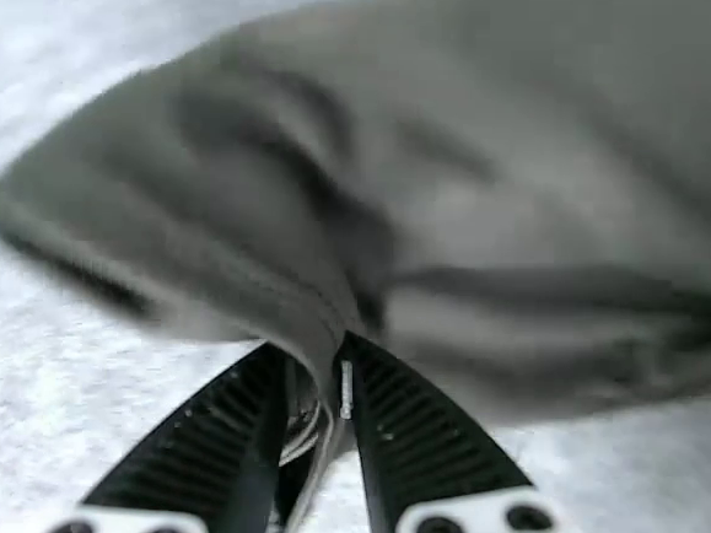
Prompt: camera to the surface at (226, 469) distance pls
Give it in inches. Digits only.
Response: 3.4

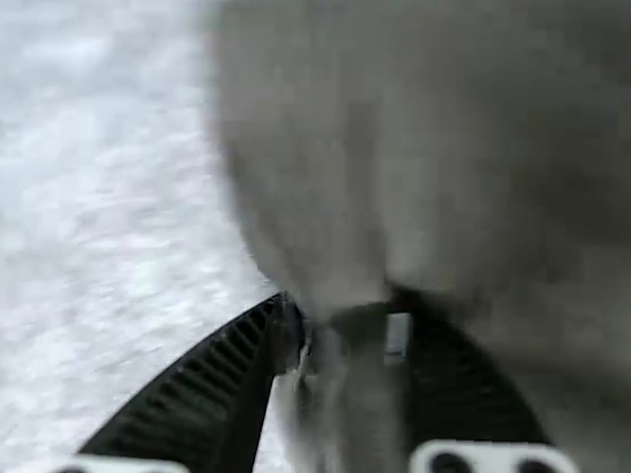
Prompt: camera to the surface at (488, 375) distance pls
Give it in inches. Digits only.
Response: 3.9

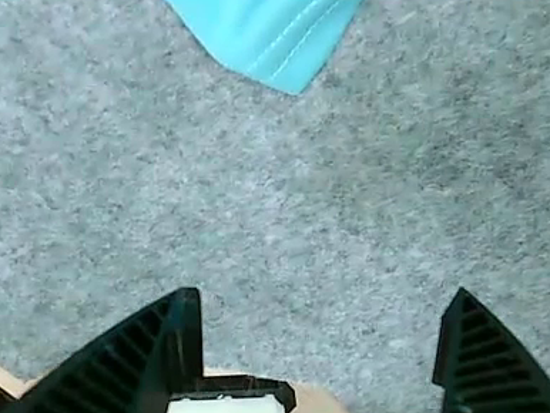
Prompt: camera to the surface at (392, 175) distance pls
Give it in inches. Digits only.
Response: 7.6

